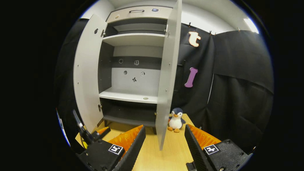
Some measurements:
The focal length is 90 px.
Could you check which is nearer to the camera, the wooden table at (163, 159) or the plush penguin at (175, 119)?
The wooden table.

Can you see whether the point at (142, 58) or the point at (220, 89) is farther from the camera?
The point at (220, 89).

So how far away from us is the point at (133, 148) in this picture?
About 7.6 centimeters.

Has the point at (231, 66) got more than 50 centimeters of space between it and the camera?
Yep.

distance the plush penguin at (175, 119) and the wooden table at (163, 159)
About 37.9 centimeters.

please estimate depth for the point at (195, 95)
About 109.2 centimeters.

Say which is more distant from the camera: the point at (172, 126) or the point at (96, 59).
The point at (172, 126).

